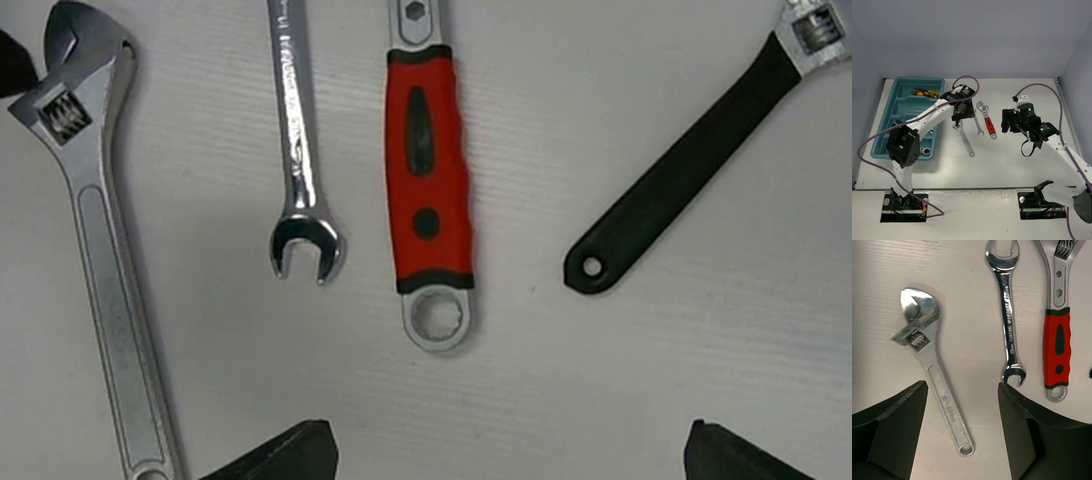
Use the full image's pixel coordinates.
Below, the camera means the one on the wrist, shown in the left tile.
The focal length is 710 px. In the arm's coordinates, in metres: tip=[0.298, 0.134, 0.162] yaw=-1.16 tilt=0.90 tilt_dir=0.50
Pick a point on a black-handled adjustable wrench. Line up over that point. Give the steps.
Black-handled adjustable wrench: pixel (728, 116)
Where the gripper would land: (555, 399)
Offset right in the picture ≈ 0.074 m
Offset up in the picture ≈ 0.118 m
Picture right, in the arm's axes = (cos(yaw), sin(yaw)) = (cos(-1.16), sin(-1.16)) = (0.399, -0.917)
Picture up, in the arm's axes = (-sin(yaw), cos(yaw)) = (0.917, 0.399)
Move = offset right × picture right + offset up × picture up = 0.074 × (0.399, -0.917) + 0.118 × (0.917, 0.399) = (0.138, -0.021) m
New position = tip + move = (0.298, 0.134) + (0.138, -0.021) = (0.436, 0.113) m
Distance to move = √(0.138² + (-0.021)²) = 0.140 m
Lined up before the move (within 0.02 m)? 0.140 ≥ 0.02, so no
